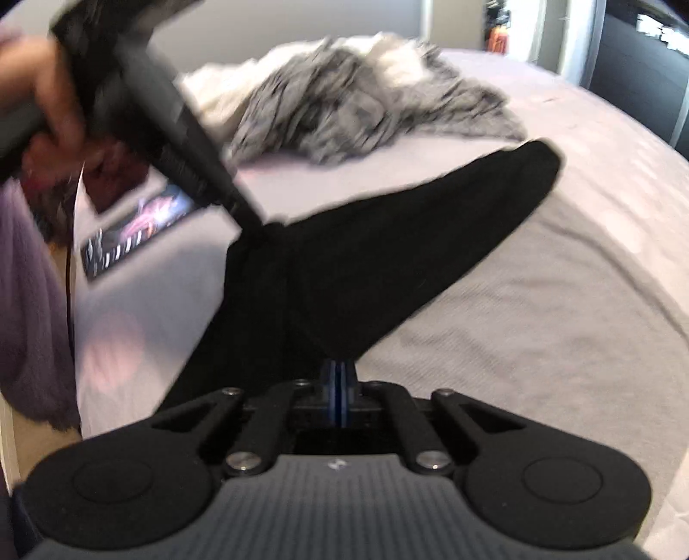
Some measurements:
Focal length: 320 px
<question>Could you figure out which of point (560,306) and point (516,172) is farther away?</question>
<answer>I'd go with point (516,172).</answer>
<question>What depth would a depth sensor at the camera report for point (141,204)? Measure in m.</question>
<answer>0.31 metres from the camera.</answer>
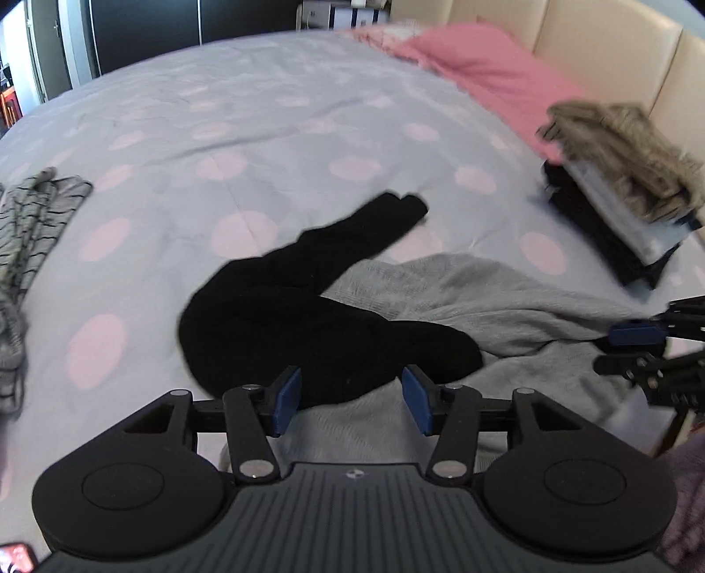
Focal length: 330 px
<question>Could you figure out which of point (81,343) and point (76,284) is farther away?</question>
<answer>I'd go with point (76,284).</answer>
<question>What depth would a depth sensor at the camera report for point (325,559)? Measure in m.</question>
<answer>0.04 metres from the camera.</answer>
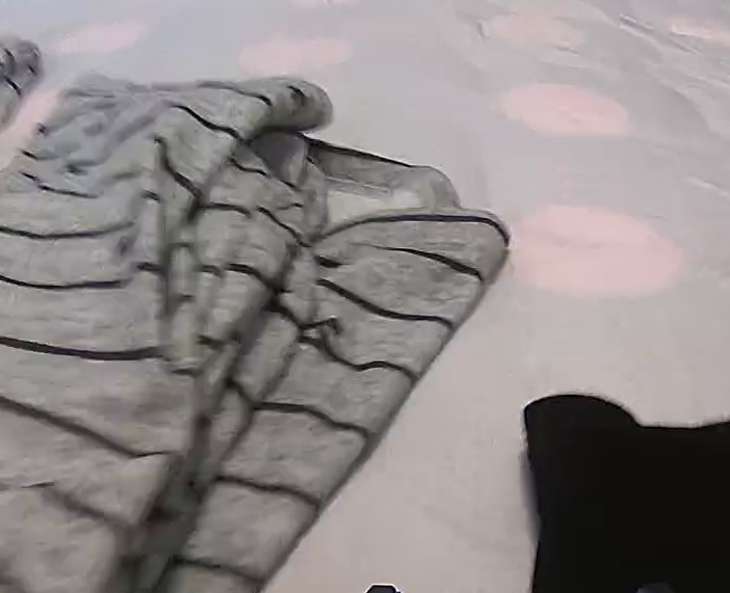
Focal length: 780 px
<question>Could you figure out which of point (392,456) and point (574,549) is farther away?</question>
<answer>I'd go with point (392,456).</answer>
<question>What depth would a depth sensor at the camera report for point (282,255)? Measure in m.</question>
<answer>0.23 metres from the camera.</answer>
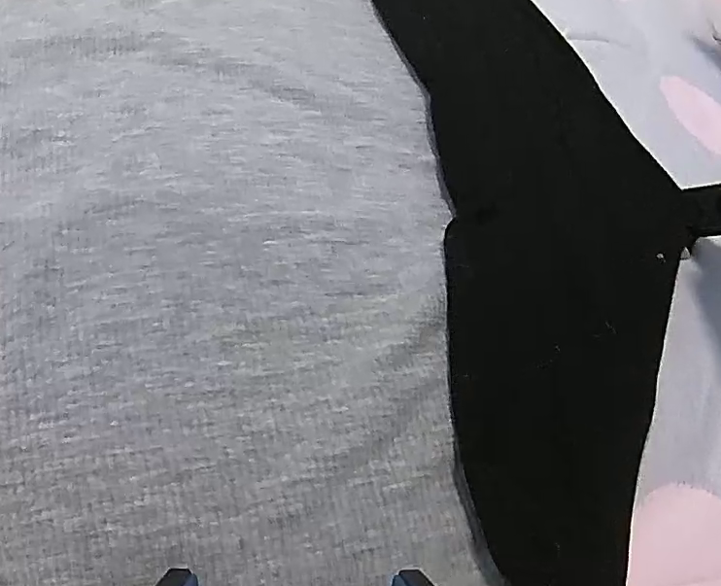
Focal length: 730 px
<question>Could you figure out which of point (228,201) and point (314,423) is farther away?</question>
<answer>I'd go with point (228,201).</answer>
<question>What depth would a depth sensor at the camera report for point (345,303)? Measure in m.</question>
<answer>0.21 metres from the camera.</answer>
